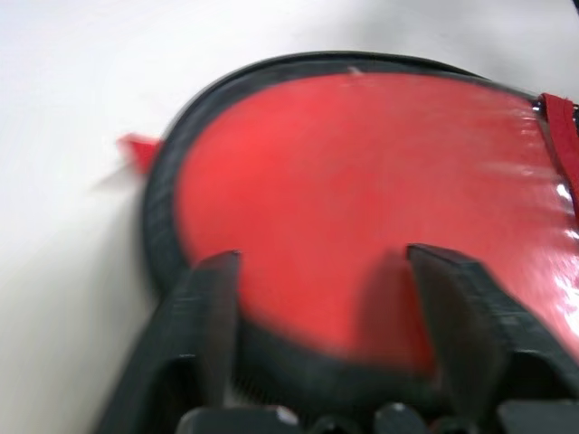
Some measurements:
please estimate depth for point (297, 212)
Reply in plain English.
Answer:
The camera is 0.118 m from point (297, 212).
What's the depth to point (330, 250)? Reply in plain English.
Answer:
The depth is 0.110 m.
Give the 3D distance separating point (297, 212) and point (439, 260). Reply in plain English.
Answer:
Just about 0.047 m.
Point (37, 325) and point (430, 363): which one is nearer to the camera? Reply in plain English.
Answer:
Point (430, 363).
